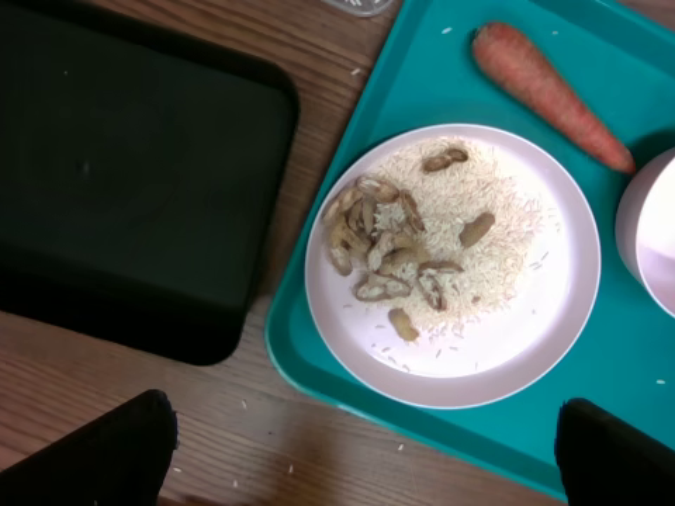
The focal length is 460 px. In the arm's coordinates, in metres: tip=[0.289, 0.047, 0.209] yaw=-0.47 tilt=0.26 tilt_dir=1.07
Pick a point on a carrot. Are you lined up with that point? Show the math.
Carrot: at (511, 61)
Going straight down, the gripper lands at: (363, 247)
Gap right in the picture: about 0.082 m
Gap up in the picture: about 0.110 m
Picture right, in the arm's axes = (cos(yaw), sin(yaw)) = (cos(-0.47), sin(-0.47)) = (0.892, -0.453)
Picture up, in the arm's axes = (-sin(yaw), cos(yaw)) = (0.453, 0.892)
Move = gap right * picture right + gap up * picture up = 0.082 * (0.892, -0.453) + 0.110 * (0.453, 0.892) = (0.123, 0.061) m
Target = tip + move = (0.289, 0.047) + (0.123, 0.061) = (0.412, 0.108) m
Distance to move = sqrt(0.123^2 + 0.061^2) = 0.137 m
Lined up (within 0.02 m)? 0.137 >= 0.02, so no
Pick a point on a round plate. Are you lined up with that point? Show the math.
Round plate: at (460, 371)
Going straight down, the gripper lands at: (363, 247)
Gap right in the picture: about 0.069 m
Gap up in the picture: about -0.090 m
Picture right, in the arm's axes = (cos(yaw), sin(yaw)) = (cos(-0.47), sin(-0.47)) = (0.892, -0.453)
Picture up, in the arm's axes = (-sin(yaw), cos(yaw)) = (0.453, 0.892)
Move = gap right * picture right + gap up * picture up = 0.069 * (0.892, -0.453) + (-0.090) * (0.453, 0.892) = (0.021, -0.112) m
Target = tip + move = (0.289, 0.047) + (0.021, -0.112) = (0.310, -0.065) m
Distance to move = sqrt(0.021^2 + (-0.112)^2) = 0.114 m
Lined up (within 0.02 m)? 0.114 >= 0.02, so no
